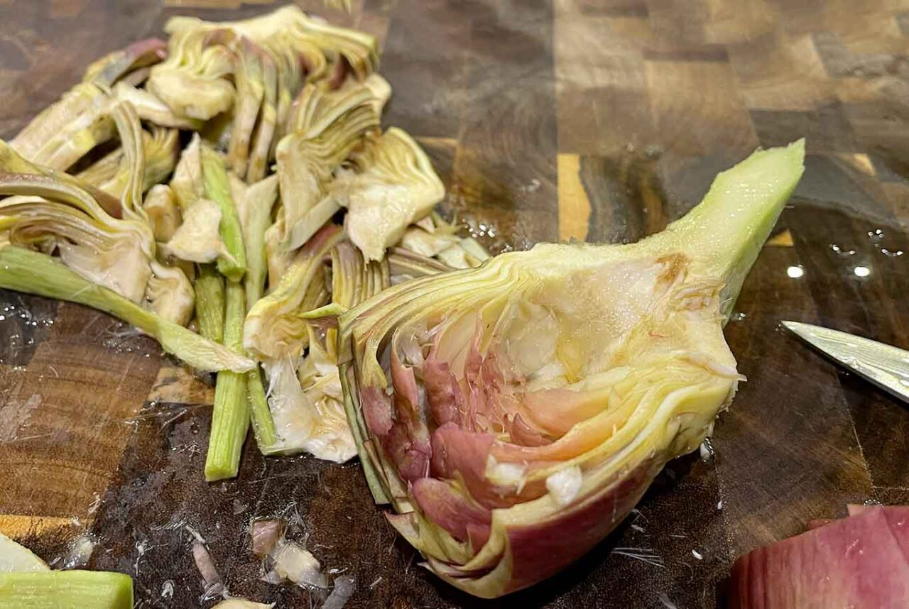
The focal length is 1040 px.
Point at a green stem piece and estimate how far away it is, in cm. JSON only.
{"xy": [229, 397], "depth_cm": 29.2}
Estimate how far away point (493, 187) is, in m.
0.366
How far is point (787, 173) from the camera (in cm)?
30.9
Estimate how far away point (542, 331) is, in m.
0.281
